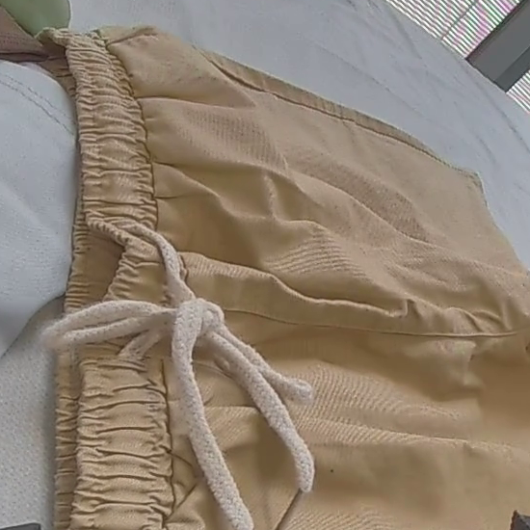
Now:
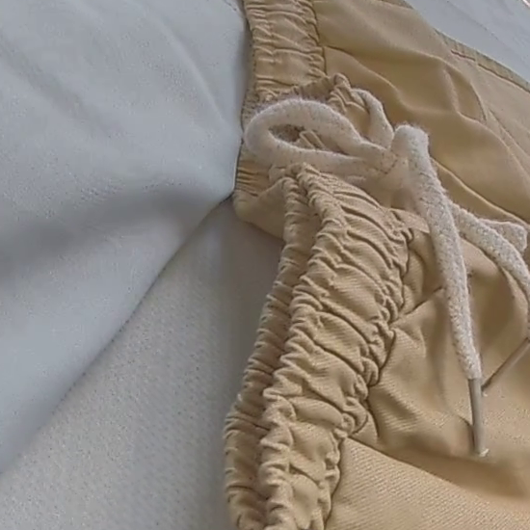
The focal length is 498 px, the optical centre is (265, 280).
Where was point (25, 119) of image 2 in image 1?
out of view
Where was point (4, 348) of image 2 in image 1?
out of view
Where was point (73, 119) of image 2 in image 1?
out of view
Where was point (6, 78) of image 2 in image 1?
out of view
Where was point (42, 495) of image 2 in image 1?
out of view
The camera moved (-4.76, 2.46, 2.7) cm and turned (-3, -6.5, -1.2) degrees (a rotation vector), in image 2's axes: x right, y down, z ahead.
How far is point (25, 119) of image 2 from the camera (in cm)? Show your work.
Same point in image 1: out of view, so can't triangulate
Depth by eye ≈ 9.2 cm
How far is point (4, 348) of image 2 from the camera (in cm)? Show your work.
Same point in image 1: out of view, so can't triangulate
Depth by eye ≈ 8.7 cm
